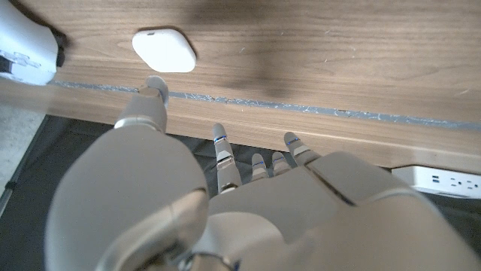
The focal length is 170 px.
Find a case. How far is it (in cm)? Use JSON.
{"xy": [163, 51], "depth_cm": 16.8}
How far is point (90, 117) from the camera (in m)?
0.568
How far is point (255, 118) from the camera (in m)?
0.319
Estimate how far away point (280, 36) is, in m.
0.146
